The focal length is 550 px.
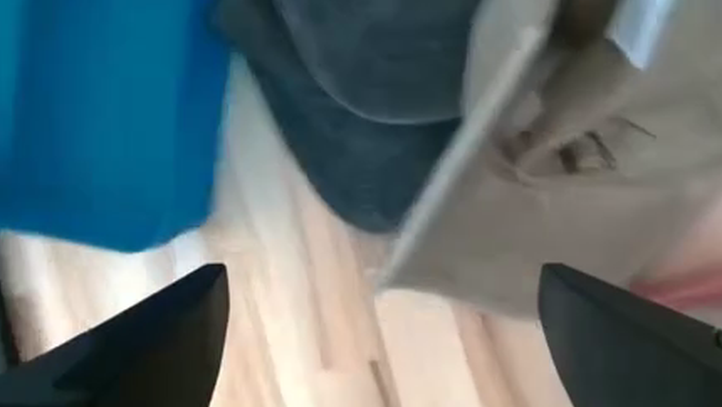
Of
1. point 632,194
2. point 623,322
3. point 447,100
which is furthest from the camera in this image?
point 632,194

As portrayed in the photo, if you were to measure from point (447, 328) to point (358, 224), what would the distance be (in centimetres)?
7.5

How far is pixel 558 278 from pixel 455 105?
149 mm

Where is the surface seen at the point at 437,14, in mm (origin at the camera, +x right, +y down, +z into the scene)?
(32, -81, 232)

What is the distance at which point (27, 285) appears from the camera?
35.9cm

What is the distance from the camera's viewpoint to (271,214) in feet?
1.051

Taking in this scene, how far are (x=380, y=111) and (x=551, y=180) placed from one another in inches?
3.89

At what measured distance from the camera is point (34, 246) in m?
0.358

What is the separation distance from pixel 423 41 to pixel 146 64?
0.631 ft

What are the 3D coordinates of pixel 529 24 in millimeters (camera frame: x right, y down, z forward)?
(46, -49, 149)

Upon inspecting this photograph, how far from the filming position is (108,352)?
67 mm

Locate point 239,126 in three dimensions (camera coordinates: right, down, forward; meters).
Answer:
(-0.074, -0.046, 0.325)

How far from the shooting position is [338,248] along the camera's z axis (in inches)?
12.28

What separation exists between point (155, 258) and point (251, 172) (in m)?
0.084

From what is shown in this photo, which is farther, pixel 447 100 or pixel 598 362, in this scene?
pixel 447 100

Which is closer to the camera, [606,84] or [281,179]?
[606,84]

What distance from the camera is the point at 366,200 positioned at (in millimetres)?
281

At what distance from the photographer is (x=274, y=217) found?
0.320m

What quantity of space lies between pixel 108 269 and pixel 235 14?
0.187 meters

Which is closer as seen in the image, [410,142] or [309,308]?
[410,142]

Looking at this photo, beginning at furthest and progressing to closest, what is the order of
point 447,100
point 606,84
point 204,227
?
1. point 204,227
2. point 447,100
3. point 606,84

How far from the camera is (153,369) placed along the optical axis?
0.071 metres

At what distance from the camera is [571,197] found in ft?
0.936
